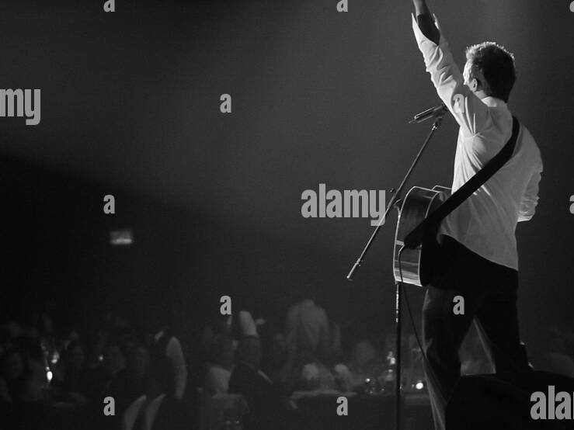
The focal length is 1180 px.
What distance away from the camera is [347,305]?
31.3 ft

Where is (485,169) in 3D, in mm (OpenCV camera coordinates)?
(625, -144, 3697)

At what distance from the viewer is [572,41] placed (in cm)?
912

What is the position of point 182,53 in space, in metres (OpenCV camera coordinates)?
(-0.82, -1.28, 9.36)

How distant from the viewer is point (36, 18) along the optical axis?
30.2 ft

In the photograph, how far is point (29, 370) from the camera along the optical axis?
715 cm

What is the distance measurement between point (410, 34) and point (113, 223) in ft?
12.5

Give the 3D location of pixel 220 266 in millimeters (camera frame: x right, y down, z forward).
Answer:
(-578, 454, 10368)

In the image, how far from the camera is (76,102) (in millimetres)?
9647

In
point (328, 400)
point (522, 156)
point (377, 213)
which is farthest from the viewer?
point (377, 213)

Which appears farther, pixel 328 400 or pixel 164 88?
pixel 164 88

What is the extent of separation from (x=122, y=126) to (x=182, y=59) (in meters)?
0.93

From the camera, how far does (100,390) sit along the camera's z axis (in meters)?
7.27

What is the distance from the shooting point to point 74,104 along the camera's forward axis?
967 cm

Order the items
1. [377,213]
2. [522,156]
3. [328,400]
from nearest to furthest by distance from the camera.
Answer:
[522,156]
[328,400]
[377,213]

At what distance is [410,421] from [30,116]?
4.74 metres

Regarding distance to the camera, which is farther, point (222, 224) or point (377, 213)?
point (222, 224)

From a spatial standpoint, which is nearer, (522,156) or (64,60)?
(522,156)

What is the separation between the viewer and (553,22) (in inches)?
358

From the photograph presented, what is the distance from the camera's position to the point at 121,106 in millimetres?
9739

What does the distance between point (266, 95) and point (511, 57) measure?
579cm

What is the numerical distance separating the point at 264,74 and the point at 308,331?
7.19 feet

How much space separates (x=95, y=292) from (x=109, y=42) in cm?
271
